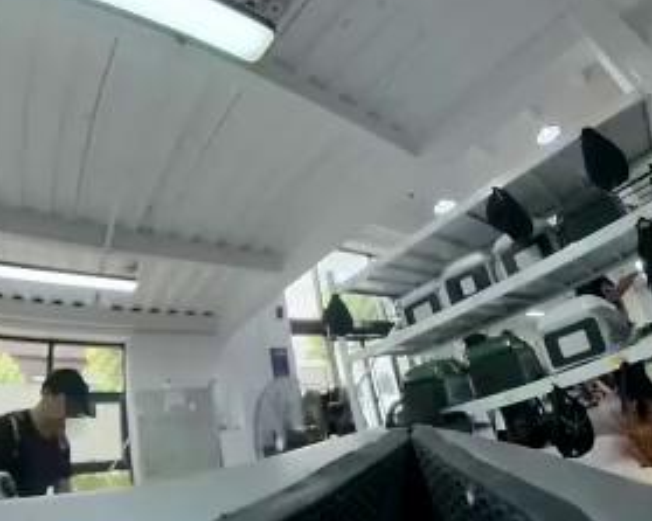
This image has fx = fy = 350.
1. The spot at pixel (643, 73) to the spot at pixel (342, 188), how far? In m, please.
It's about 2.33 m.
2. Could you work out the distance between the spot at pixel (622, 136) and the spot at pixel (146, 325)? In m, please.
The distance is about 5.21 m.
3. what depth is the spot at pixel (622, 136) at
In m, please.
Looks like 1.14 m.
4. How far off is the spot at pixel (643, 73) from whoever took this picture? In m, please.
I'd say 0.91 m.
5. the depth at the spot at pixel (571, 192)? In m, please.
1.51 m from the camera.
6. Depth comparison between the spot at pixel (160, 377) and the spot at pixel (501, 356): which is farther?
The spot at pixel (160, 377), it's more distant.
